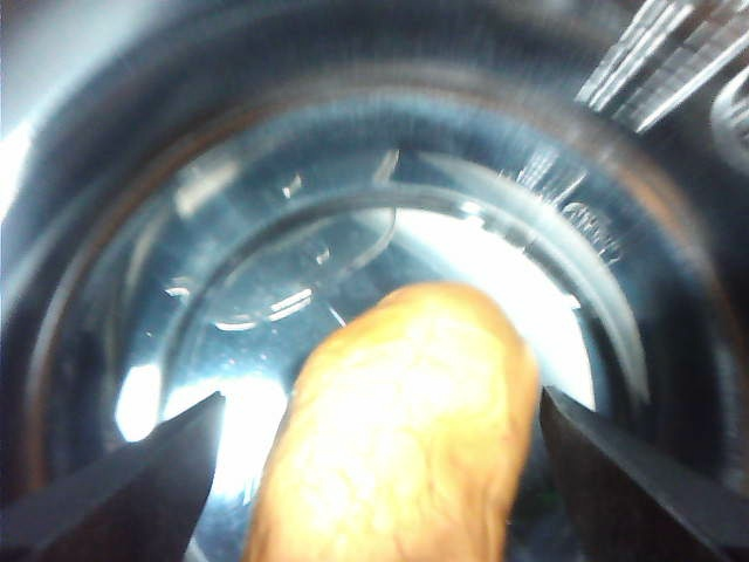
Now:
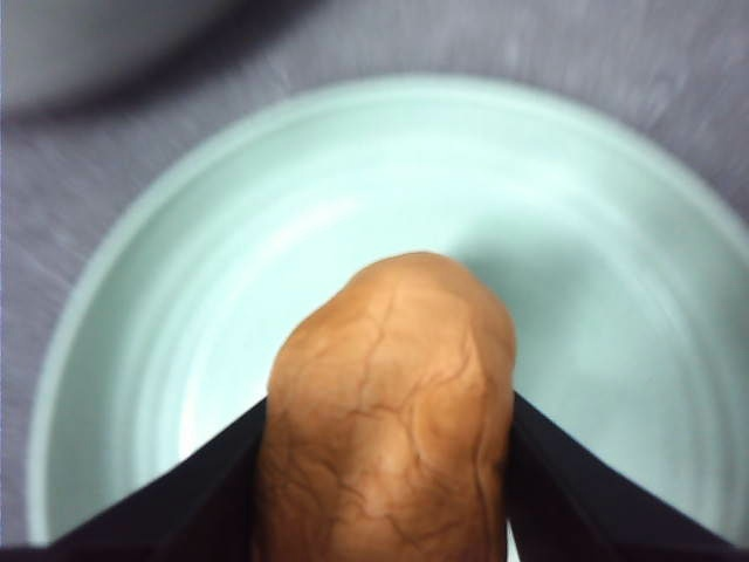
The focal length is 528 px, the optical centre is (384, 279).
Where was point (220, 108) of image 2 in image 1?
out of view
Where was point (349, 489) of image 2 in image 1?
moved
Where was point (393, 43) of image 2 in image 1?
out of view
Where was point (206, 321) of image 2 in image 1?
out of view
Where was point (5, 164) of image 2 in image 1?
out of view
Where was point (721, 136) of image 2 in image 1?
out of view
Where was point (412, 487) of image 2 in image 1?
moved
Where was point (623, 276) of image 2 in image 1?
out of view
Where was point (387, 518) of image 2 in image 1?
moved
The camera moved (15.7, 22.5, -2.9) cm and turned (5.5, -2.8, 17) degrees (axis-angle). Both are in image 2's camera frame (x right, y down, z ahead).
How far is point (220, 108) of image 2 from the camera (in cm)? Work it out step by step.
Match in image 1: out of view, so can't triangulate
Depth ≈ 18.5 cm
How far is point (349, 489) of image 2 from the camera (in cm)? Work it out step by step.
Match in image 1: it moved, so can't triangulate
Depth ≈ 8.1 cm
